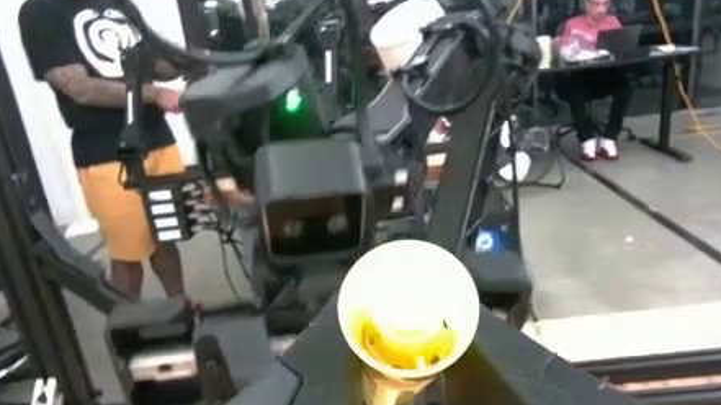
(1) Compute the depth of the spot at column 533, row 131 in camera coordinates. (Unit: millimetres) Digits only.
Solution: 3761
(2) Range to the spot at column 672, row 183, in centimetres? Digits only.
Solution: 332.3
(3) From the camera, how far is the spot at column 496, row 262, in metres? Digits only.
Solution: 0.252
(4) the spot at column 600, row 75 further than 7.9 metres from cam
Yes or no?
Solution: No
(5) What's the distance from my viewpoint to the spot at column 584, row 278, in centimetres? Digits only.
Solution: 239.2
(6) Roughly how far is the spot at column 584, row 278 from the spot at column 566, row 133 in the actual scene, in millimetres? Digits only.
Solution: 2052
